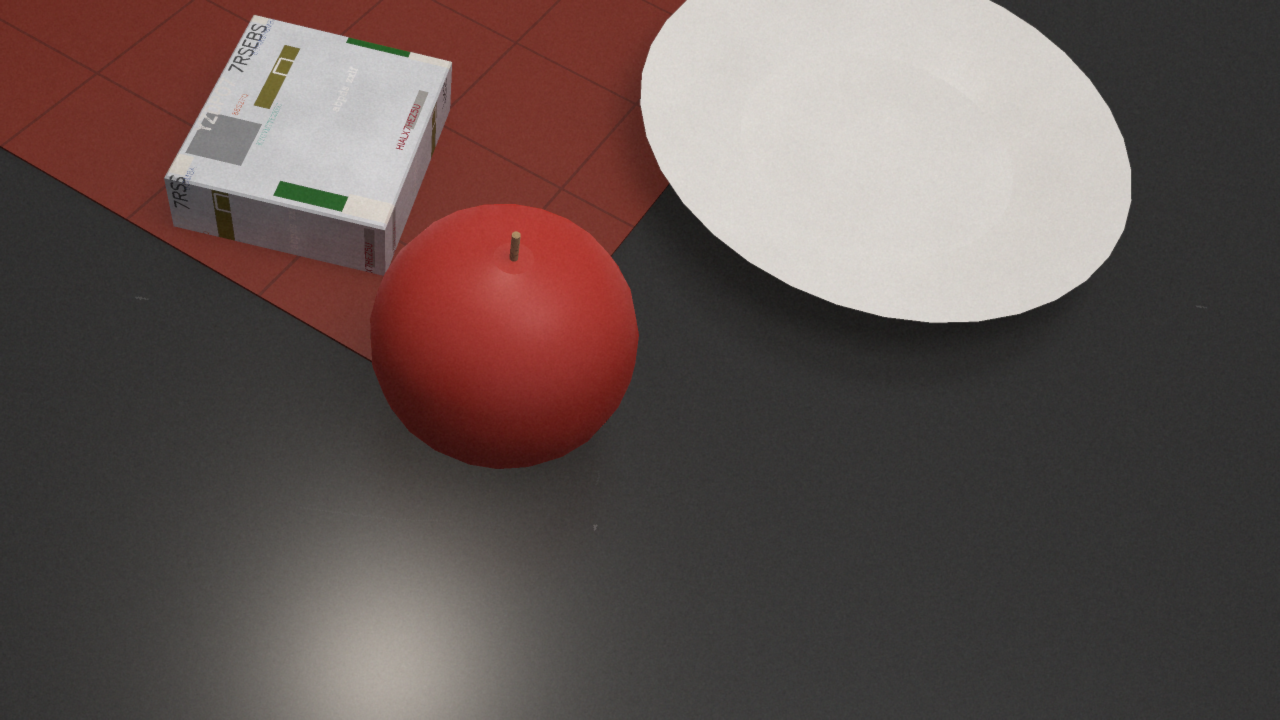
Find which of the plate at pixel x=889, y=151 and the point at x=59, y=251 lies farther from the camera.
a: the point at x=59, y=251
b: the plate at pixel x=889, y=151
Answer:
b: the plate at pixel x=889, y=151
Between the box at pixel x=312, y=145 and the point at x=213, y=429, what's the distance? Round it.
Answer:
4in
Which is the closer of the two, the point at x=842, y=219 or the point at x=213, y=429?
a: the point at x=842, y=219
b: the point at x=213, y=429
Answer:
b: the point at x=213, y=429
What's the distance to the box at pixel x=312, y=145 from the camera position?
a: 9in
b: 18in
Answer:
b: 18in
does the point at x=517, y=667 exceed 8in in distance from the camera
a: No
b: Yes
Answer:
b: Yes
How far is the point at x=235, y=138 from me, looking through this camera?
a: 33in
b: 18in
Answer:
b: 18in
